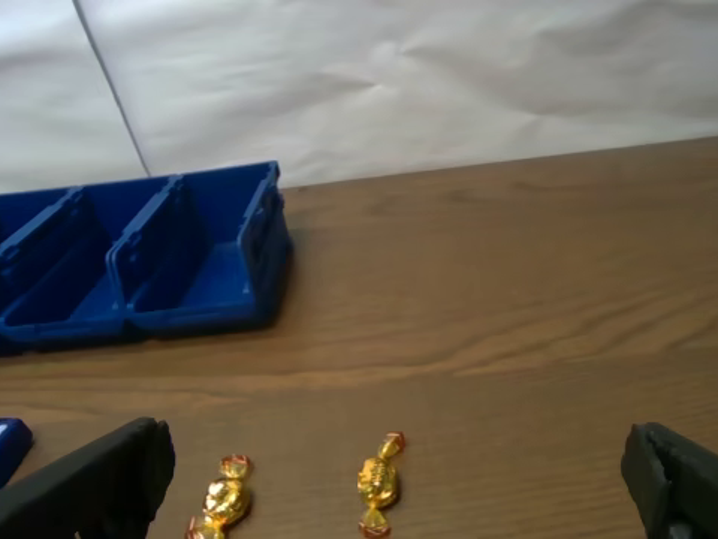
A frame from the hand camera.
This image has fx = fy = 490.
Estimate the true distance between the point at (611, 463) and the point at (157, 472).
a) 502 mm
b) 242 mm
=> b)
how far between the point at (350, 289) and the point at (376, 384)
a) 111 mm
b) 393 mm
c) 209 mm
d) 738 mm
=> a)
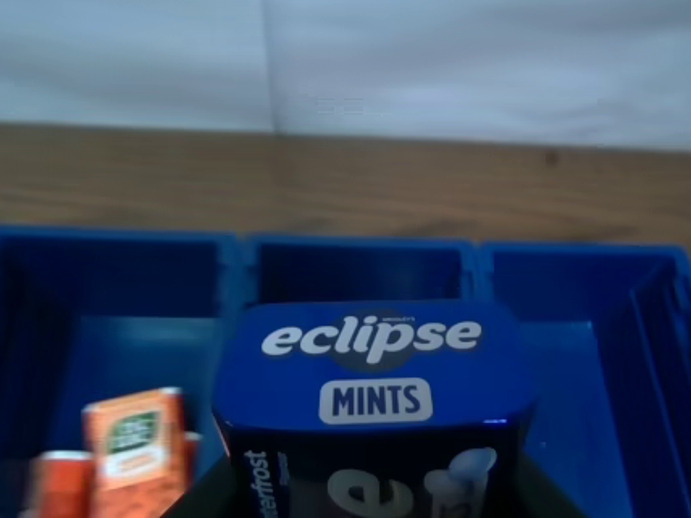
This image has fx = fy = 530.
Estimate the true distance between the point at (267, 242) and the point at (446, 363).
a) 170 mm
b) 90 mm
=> a)
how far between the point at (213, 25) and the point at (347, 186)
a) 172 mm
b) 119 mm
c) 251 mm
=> b)
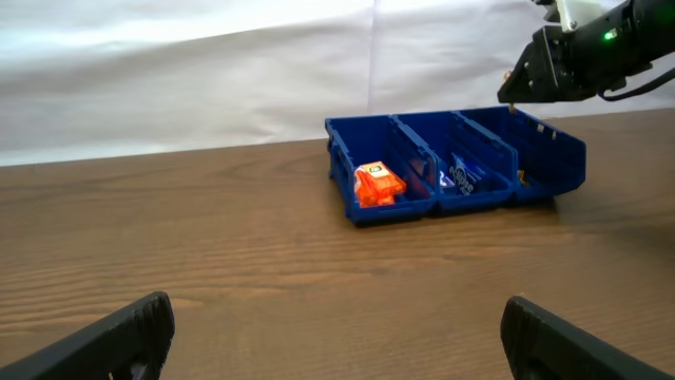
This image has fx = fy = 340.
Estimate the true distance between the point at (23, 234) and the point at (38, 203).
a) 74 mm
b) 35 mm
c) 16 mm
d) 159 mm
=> a)
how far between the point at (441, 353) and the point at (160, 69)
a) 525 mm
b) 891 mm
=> a)
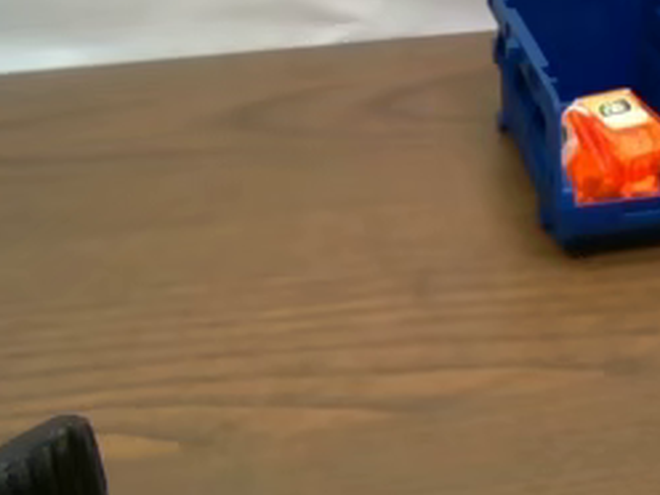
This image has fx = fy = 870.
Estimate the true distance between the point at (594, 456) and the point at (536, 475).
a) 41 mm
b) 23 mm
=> b)
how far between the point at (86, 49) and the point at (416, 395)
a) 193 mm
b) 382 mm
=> b)
